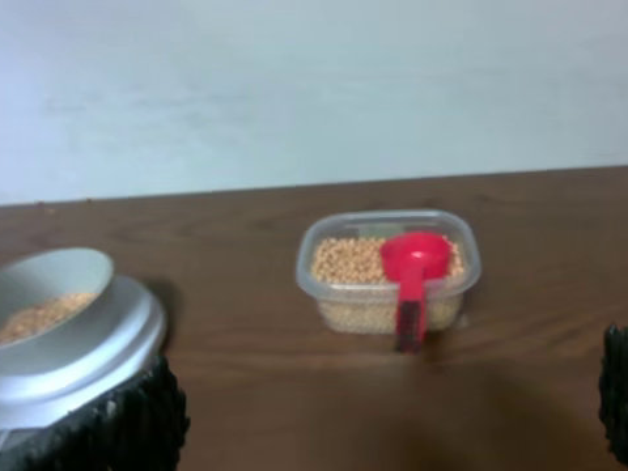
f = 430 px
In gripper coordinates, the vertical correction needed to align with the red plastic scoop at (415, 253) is 11.3 cm down.
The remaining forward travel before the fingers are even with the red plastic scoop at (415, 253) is 28.6 cm.
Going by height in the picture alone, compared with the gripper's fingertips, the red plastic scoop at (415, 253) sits higher.
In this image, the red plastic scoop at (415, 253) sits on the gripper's right.
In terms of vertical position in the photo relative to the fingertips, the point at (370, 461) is further down.
